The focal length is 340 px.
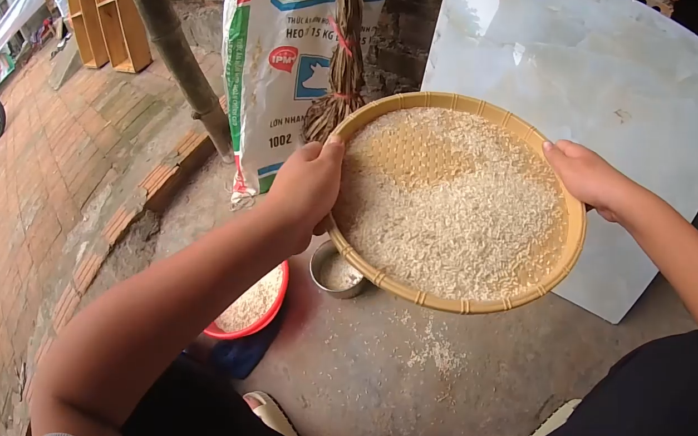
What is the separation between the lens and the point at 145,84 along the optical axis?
135.9cm

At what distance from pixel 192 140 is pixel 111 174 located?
421 millimetres

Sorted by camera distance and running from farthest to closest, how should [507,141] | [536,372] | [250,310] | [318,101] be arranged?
[318,101] → [250,310] → [536,372] → [507,141]

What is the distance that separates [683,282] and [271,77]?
81.4 cm

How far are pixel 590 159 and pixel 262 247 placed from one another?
312 mm

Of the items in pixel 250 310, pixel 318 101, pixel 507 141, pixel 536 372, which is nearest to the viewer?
pixel 507 141

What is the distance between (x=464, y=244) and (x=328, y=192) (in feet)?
0.41

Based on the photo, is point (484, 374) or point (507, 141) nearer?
point (507, 141)

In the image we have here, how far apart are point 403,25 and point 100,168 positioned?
121.1cm

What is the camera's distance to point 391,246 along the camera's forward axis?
285mm

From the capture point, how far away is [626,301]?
53.7cm

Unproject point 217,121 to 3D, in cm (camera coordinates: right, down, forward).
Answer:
(-36.6, -26.7, 86.5)

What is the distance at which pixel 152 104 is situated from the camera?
1.24 metres

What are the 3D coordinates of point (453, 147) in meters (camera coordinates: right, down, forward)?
(0.111, -0.078, 0.355)

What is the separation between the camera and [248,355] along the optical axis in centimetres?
68.0

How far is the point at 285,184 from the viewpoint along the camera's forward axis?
270 millimetres

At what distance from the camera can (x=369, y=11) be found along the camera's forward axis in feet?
2.13

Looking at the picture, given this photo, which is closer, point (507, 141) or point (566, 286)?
point (507, 141)

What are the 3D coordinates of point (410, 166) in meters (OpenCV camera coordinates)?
(0.061, -0.053, 0.342)

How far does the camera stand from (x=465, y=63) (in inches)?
22.41

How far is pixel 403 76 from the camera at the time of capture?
0.90 m

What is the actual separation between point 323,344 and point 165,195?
66.0 centimetres

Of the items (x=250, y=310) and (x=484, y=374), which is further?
(x=250, y=310)
